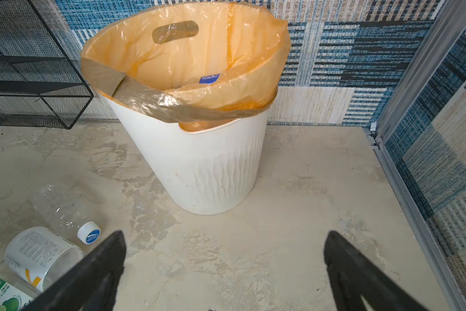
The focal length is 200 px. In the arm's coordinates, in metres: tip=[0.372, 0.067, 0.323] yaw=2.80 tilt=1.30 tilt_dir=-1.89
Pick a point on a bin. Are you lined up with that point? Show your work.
Bin: pixel (208, 172)
Spot straight below the gripper: below the picture
Gap right in the picture ≈ -0.036 m
Gap up in the picture ≈ 0.147 m
Picture right, in the arm's axes = (cos(yaw), sin(yaw)) = (cos(2.80), sin(2.80)) = (-0.942, 0.335)
Picture up, in the arm's axes = (-sin(yaw), cos(yaw)) = (-0.335, -0.942)
Move = gap right × picture right + gap up × picture up = -0.036 × (-0.942, 0.335) + 0.147 × (-0.335, -0.942) = (-0.015, -0.151) m
Goal = tip + move = (0.372, 0.067) + (-0.015, -0.151) = (0.357, -0.084) m
Distance to move = √((-0.015)² + (-0.151)²) = 0.152 m
Lined up (within 0.02 m)? 0.152 ≥ 0.02, so no
